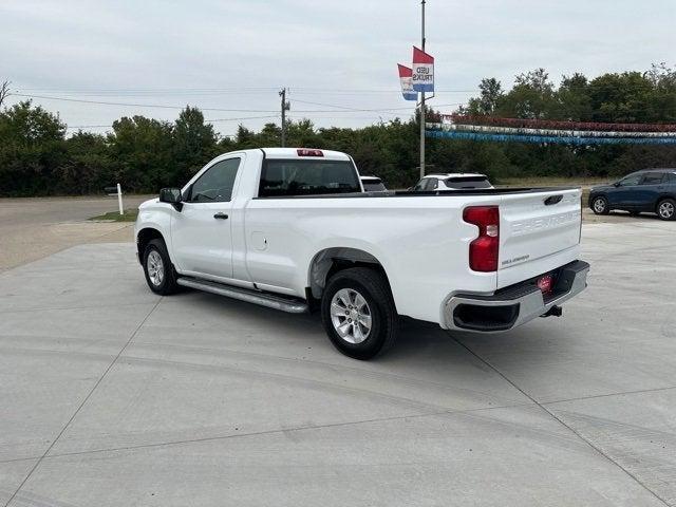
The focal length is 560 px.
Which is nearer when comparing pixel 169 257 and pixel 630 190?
pixel 169 257

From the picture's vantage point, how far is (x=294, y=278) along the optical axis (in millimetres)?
5473

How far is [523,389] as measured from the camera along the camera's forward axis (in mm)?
4441

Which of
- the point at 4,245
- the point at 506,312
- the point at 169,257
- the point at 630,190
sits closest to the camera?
the point at 506,312

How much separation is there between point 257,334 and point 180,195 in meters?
2.26

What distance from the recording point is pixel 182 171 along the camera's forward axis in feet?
153

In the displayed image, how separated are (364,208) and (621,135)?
1866 inches

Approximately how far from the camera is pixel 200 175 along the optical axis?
22.4 ft

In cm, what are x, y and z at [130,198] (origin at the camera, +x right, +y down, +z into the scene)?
(-1478, -395, 3972)

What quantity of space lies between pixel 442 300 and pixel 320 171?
288 centimetres

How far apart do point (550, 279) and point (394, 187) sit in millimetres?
40677

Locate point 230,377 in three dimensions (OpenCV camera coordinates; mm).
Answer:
(-906, 1048, 4711)

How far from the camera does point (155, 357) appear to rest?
5.23 meters

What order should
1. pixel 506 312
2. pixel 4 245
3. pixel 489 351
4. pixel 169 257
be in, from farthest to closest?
1. pixel 4 245
2. pixel 169 257
3. pixel 489 351
4. pixel 506 312

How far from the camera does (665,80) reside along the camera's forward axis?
215ft

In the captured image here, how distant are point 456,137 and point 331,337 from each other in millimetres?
38630

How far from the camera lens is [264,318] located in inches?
260

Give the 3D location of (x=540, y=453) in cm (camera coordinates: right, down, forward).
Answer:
(124, 123, 342)

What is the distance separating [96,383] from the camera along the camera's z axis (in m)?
4.61

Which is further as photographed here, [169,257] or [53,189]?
[53,189]

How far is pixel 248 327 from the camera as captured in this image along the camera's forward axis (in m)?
6.18

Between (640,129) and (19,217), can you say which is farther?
(640,129)

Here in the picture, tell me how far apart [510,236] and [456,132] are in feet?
116
